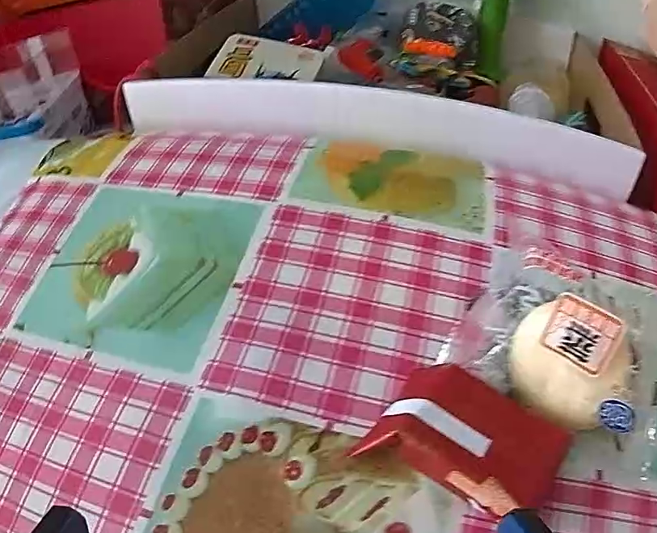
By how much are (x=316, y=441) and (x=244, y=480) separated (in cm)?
3.4

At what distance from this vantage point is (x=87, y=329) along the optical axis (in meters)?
0.236

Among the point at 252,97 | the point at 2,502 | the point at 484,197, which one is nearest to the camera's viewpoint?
the point at 2,502

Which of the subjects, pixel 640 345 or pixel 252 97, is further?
pixel 252 97

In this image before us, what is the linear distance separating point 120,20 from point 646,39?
599mm

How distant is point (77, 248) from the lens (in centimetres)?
27.3

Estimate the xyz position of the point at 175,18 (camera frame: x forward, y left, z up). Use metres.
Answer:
(0.466, 0.152, 0.271)

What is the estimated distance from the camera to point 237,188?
0.988ft

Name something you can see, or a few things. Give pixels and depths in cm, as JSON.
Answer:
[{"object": "green dumbbell", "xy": [498, 3], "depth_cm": 48.8}, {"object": "white foam strip", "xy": [372, 116], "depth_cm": 34.6}, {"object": "small red box", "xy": [469, 447], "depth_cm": 16.8}]

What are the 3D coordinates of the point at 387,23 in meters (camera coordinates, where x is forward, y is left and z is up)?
(0.526, -0.071, 0.285)

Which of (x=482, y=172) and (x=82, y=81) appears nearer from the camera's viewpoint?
(x=482, y=172)

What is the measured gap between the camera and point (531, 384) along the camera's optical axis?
7.22 inches

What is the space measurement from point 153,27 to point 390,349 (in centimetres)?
41.7

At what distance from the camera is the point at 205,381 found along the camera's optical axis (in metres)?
0.215

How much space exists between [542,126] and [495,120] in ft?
0.110

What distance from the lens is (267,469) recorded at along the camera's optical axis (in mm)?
186

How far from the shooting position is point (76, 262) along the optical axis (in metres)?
0.266

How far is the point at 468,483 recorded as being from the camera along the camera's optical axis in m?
0.163
